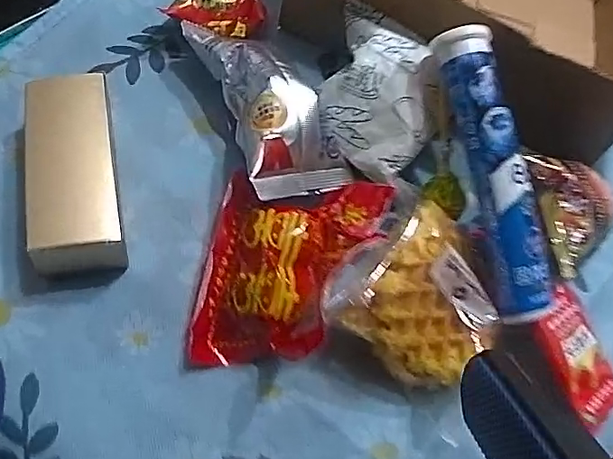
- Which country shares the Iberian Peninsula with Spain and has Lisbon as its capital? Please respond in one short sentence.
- The country is Portugal.
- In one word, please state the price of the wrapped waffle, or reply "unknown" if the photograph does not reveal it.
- Unknown
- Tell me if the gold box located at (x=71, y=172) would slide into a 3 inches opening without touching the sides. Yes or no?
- Yes
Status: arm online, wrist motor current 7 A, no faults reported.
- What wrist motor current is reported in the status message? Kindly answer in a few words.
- 7 A
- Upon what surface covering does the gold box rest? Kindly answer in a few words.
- On a blue patterned cloth
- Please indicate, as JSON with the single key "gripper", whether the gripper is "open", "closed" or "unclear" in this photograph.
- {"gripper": "unclear"}
